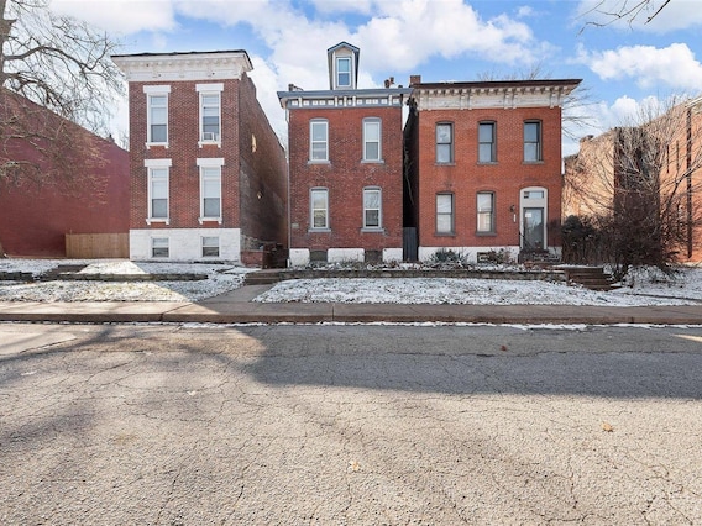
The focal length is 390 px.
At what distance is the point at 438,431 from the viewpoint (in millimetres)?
3024

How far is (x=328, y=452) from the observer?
8.78 ft

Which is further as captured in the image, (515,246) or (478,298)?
(515,246)

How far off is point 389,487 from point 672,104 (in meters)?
20.4

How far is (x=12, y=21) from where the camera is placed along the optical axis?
52.0ft

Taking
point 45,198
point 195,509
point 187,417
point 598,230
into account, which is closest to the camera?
point 195,509

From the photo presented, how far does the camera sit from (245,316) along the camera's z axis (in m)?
7.71

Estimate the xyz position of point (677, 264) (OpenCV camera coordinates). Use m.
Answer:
(11.09, 0.06, 13.80)

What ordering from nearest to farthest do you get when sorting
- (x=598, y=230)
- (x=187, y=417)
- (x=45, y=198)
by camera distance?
(x=187, y=417)
(x=598, y=230)
(x=45, y=198)

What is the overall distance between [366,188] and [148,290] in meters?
11.6

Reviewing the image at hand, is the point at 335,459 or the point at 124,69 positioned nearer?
the point at 335,459

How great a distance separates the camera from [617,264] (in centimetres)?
1375

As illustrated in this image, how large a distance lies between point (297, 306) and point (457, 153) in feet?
45.0

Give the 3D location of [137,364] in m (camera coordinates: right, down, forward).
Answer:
(-2.58, 1.23, 4.64)

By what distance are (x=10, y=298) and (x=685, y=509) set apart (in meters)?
12.6

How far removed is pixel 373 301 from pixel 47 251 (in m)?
23.5

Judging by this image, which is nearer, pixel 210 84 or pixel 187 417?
pixel 187 417

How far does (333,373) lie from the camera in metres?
4.47

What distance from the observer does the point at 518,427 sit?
10.2 feet

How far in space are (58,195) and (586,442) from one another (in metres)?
28.9

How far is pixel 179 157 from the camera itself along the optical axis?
1829 cm

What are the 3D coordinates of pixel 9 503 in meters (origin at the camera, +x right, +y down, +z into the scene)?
(-1.86, 1.31, 2.07)

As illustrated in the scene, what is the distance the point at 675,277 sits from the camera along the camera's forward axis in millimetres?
13777
